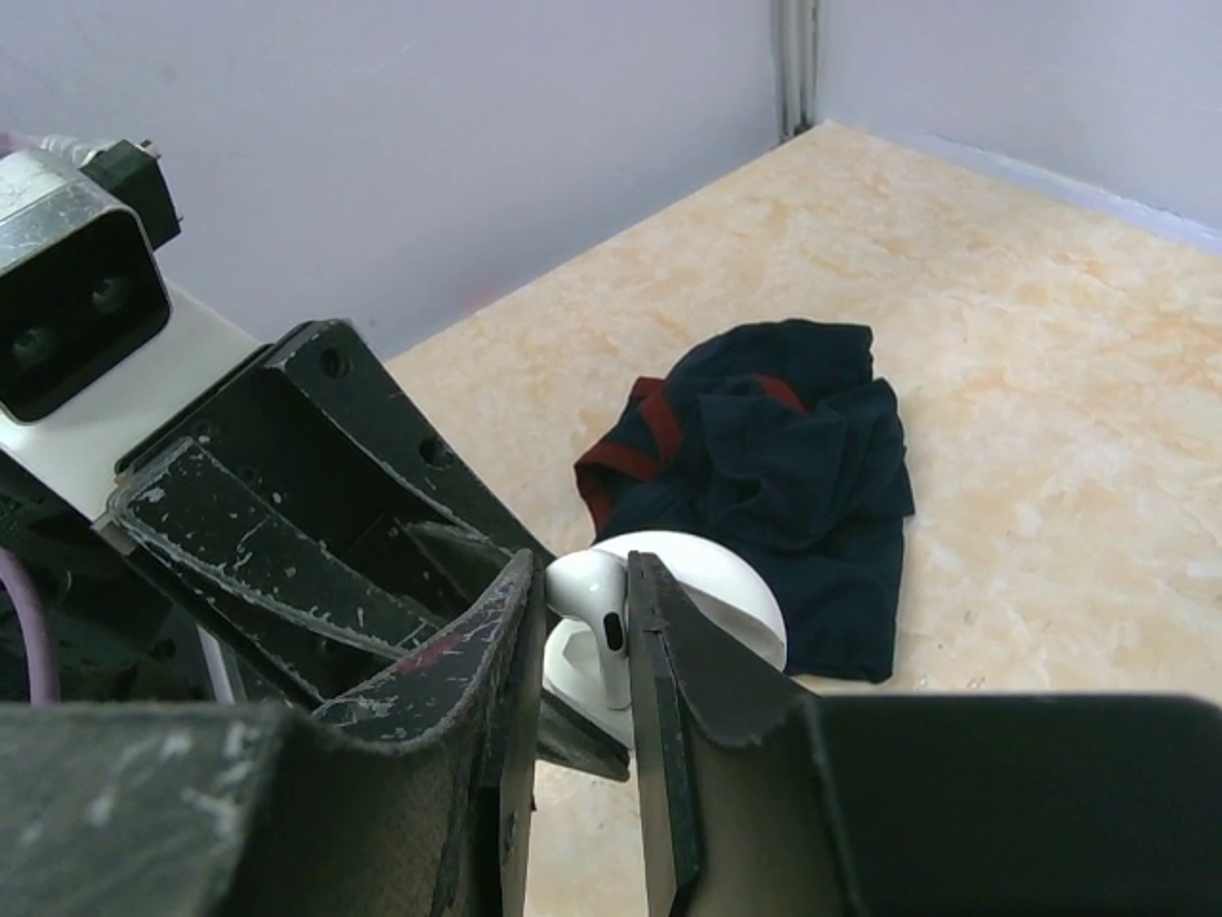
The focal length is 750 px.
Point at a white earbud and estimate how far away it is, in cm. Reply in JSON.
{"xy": [587, 581], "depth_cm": 14.1}
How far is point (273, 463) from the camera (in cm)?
18.0
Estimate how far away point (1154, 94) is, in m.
0.538
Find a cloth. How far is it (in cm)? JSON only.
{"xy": [766, 449], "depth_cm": 42.7}
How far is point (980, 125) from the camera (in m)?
0.672
